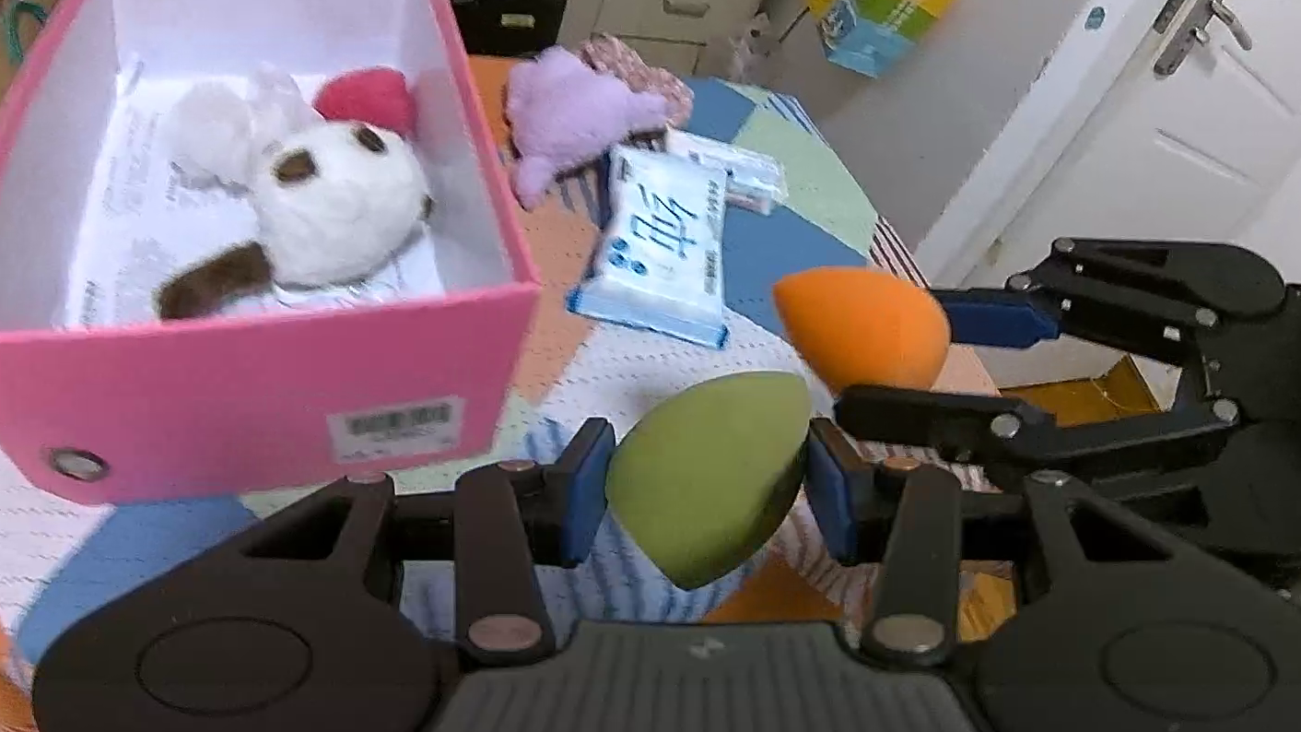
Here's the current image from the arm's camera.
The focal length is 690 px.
- Looking at a see-through print of this image from the printed side, is the white plush toy to the right or left of the blue wet-wipe pack @ (x=662, y=249)?
- Left
- To find the white plush toy in a copy of this photo rotated 180 degrees, should you look on the left or right?
- Right
- If you crop this photo a little at a time from the bottom edge, which of the white plush toy or the pink pom-pom gets cut off first?
- The white plush toy
- If a hook dragged the pink pom-pom horizontally until it reached the nearer side edge of the picture, would it move left or right?
- Left
- If the lens is focused on the purple plush, should I tell the photographer to turn the focus nearer or farther to sharpen the orange sponge @ (x=865, y=327)?
- Nearer
